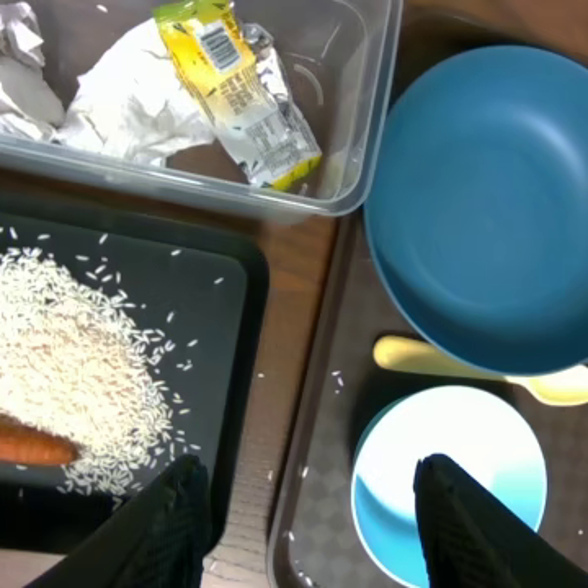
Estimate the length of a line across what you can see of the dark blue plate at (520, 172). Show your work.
True size: about 20.5 cm
Opposite edges: (477, 365), (555, 54)
Size in the image = sqrt((555 - 477)^2 + (365 - 54)^2) = 321 px
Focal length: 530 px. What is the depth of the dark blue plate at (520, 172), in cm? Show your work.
Distance = focal length * true size / size in the image = 530 * 20.5 / 321 = 33.8 cm
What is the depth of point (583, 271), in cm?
36.2
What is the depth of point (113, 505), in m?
0.318
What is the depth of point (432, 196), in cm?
36.0
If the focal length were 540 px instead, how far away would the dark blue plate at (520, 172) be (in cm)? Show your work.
Distance = focal length * true size / size in the image = 540 * 20.5 / 321 = 34.5 cm
